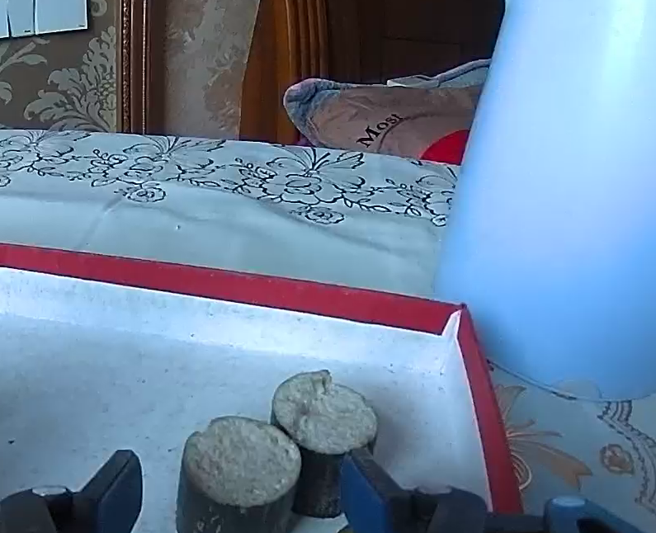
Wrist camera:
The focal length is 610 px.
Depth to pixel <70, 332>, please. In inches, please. It's about 10 in away.
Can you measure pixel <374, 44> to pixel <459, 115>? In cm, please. Just about 25 cm.
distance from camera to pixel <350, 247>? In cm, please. Maybe 37 cm.
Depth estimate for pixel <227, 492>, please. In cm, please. It's about 15 cm away.
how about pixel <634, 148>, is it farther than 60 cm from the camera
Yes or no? no
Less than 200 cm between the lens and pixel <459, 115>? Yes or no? yes
